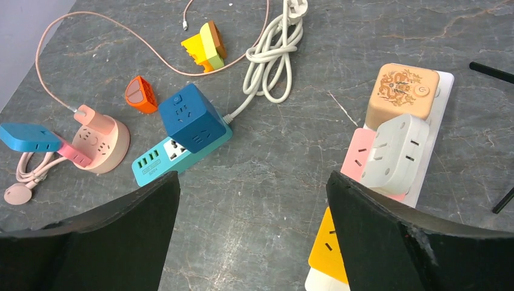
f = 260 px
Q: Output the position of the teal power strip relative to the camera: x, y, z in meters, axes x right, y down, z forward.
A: (-0.132, 0.017, 0.389)
